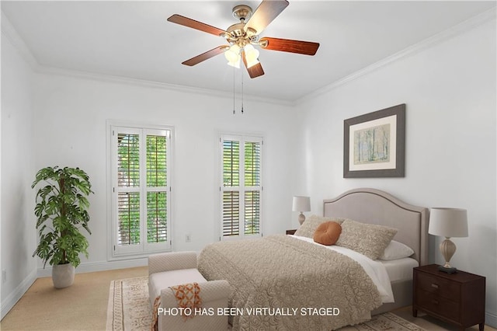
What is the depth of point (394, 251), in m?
3.148
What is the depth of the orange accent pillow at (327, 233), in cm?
351.8
